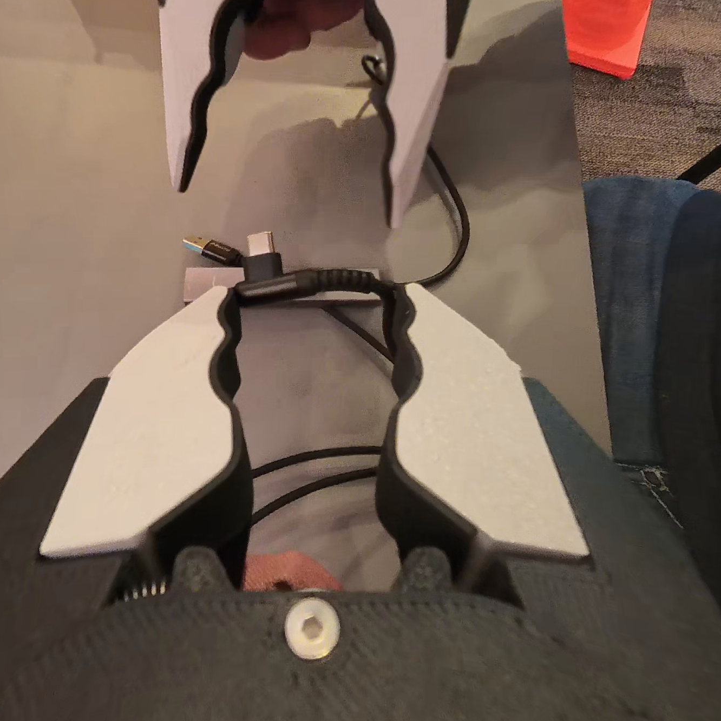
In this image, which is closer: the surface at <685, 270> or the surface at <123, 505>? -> The surface at <123, 505>
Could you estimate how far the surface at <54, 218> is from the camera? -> 23.3 centimeters
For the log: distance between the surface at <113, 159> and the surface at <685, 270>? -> 37.2 centimeters
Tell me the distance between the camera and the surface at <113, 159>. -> 24.6 centimeters
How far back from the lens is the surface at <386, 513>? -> 7.7 centimeters
